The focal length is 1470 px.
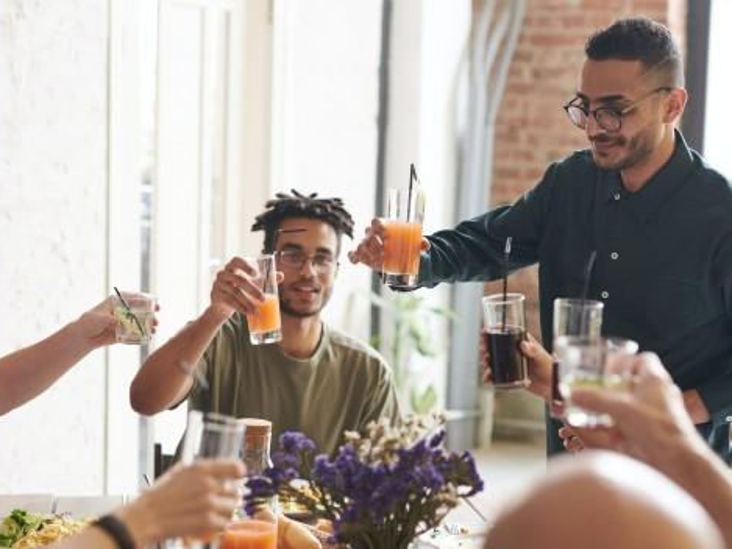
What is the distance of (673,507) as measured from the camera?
1051 millimetres

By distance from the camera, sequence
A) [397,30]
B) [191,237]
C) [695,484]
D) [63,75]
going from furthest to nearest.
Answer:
[397,30], [191,237], [63,75], [695,484]

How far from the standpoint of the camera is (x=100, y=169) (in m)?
4.05

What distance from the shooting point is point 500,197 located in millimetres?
6566

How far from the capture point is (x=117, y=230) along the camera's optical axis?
414 centimetres

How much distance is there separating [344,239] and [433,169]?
35.1 inches

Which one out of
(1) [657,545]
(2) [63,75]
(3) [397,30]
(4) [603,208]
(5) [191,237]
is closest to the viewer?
(1) [657,545]

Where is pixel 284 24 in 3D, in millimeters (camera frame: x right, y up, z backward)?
(-280, 866, -5086)

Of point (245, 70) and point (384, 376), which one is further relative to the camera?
point (245, 70)

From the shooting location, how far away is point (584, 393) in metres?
1.68

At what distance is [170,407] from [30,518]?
2.06ft

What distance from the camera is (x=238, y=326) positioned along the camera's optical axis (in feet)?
10.6

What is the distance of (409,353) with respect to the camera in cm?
598

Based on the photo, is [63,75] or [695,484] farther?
[63,75]

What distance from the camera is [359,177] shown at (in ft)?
18.6

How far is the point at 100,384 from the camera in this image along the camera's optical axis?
4.15 meters

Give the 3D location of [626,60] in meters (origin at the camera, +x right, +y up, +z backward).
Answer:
(0.53, 0.44, -2.98)

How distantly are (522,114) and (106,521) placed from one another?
4911 mm

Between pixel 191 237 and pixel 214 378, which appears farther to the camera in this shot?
pixel 191 237

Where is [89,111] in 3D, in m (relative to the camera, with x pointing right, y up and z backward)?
(-0.75, 0.44, -4.00)

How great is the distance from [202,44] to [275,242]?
1.62 metres

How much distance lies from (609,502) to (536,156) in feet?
18.0

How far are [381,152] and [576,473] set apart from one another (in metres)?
4.85
